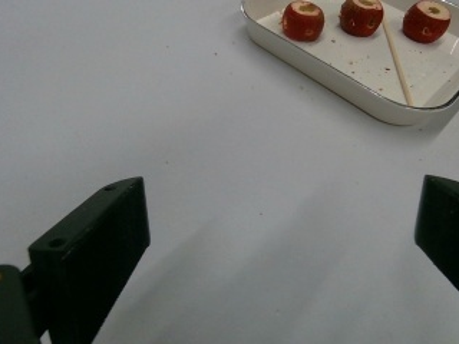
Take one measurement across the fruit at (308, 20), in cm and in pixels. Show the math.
True span ≈ 2.8 cm
Opposite edges: (281, 20), (323, 20)
Span in pixels = 323 - 281 = 42 px
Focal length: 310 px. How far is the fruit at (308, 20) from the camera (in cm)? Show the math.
Depth = focal length · true span / span in pixels = 310 · 2.8 / 42 = 20.7 cm
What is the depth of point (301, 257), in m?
0.126
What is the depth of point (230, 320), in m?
0.110
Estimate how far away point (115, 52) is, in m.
0.196
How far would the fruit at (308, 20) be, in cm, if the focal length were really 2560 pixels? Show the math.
Depth = focal length · true span / span in pixels = 2560 · 2.8 / 42 = 170.7 cm
